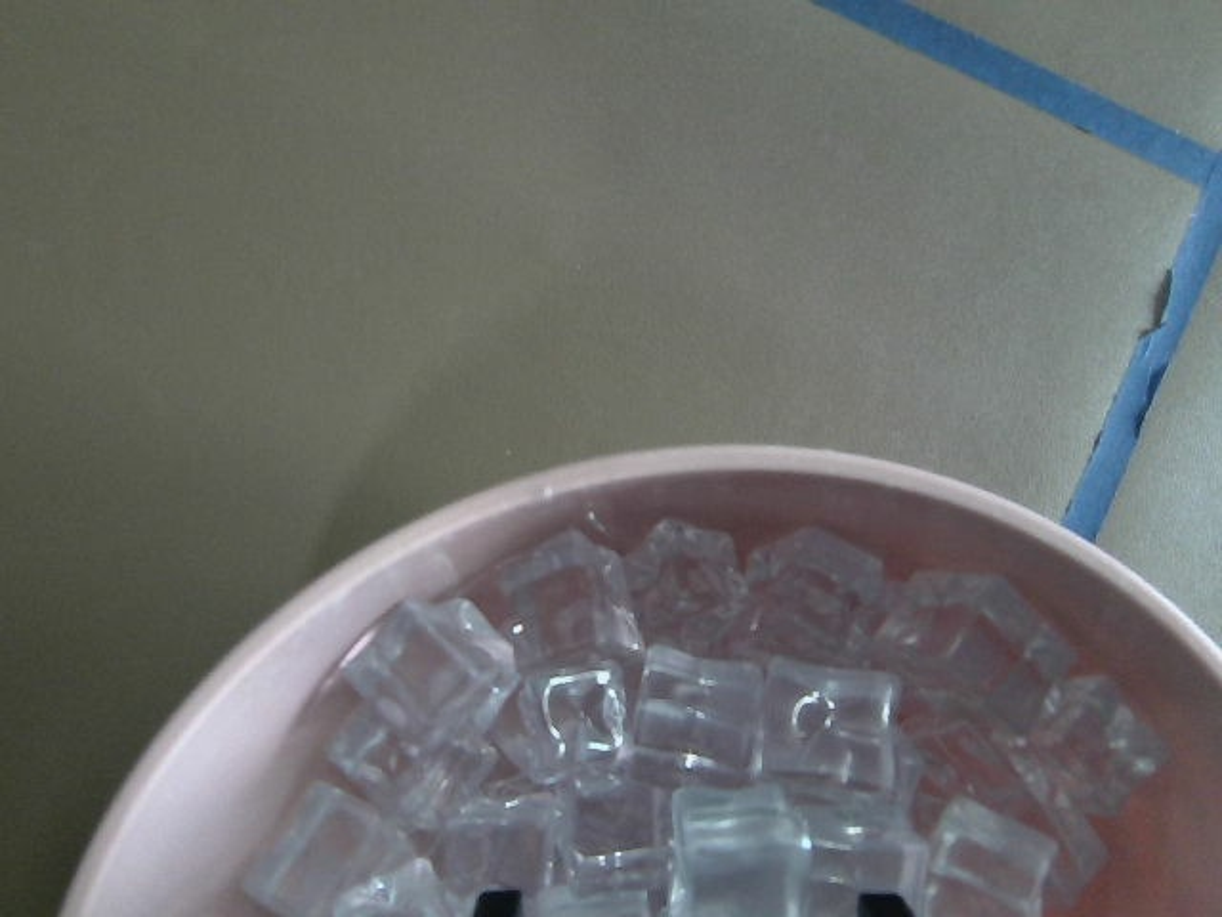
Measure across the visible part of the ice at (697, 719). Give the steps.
True span ≈ 2.3 cm
Opposite edges: (636, 711), (755, 728)
Apparent span = √((755 − 636)² + (728 − 711)²) = 120 px
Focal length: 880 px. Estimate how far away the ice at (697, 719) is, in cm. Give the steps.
Depth = focal length × true span ÷ apparent span = 880 × 2.3 ÷ 120 = 16.9 cm
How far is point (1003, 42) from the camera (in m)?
0.226
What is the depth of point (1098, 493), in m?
0.230
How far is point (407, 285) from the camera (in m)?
0.220
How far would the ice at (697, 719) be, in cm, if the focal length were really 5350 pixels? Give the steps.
Depth = focal length × true span ÷ apparent span = 5350 × 2.3 ÷ 120 = 102.5 cm
